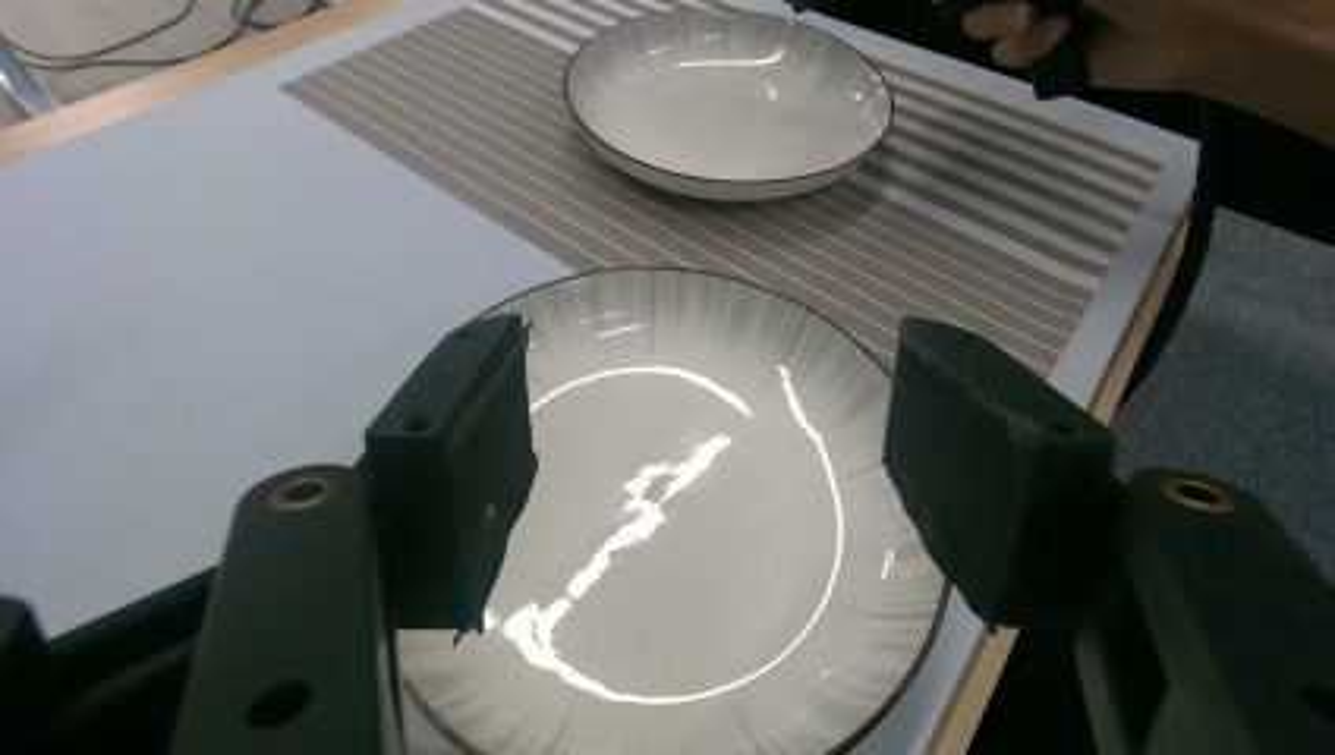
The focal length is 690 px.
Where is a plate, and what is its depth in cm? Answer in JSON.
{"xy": [735, 105], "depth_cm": 42.0}
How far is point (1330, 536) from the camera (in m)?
1.022
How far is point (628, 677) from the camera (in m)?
0.201
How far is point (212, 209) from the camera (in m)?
0.343
